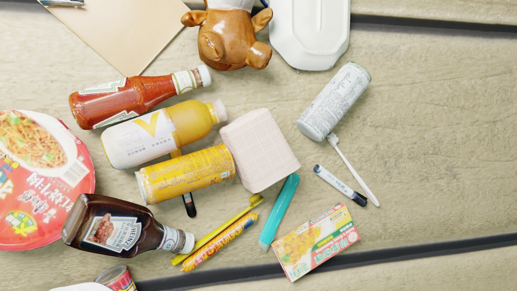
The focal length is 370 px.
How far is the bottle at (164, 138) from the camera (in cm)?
57.1
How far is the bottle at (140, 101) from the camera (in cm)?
56.2
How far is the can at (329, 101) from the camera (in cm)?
65.1
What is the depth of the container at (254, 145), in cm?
60.6
